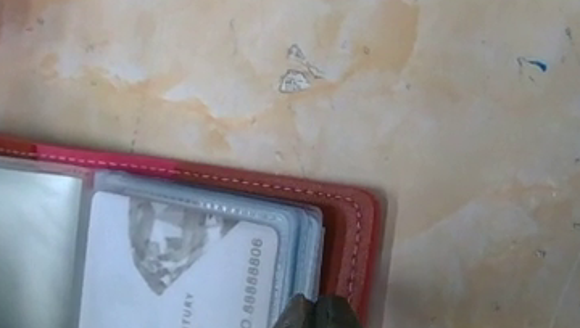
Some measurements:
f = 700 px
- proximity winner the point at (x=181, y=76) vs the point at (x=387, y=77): the point at (x=387, y=77)
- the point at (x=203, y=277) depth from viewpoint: 165 mm
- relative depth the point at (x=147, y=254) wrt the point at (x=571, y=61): 28 mm
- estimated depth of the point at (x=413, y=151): 159 mm
